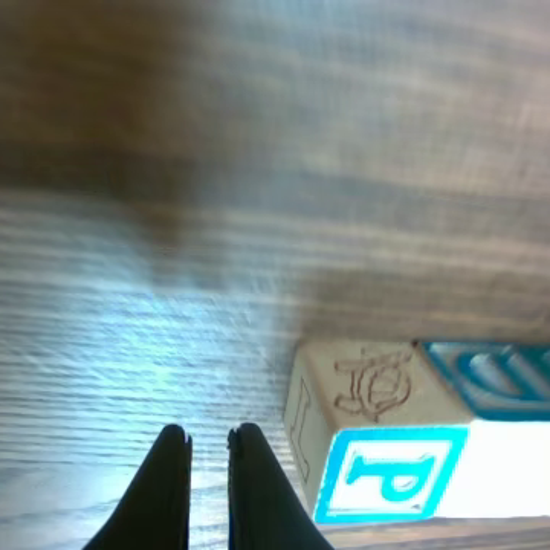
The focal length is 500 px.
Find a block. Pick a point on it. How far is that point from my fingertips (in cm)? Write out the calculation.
Where the fingertips would meet: pixel (198, 452), depth ≈ 9.5 cm
Block: pixel (443, 428), depth ≈ 10.2 cm
Ahead = object depth - fingertip depth = 10.2 - 9.5 = 0.7 cm
Right of the fingertips ≈ 5.1 cm
Down from the fingertips ≈ -0.2 cm
Distance = sqrt(ahead^2 + right^2 + down^2) = sqrt(0.7^2 + 5.1^2 + (-0.2)^2) = 5.2 cm
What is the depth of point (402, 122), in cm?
10.1
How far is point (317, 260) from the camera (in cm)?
11.5
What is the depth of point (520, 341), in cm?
13.2
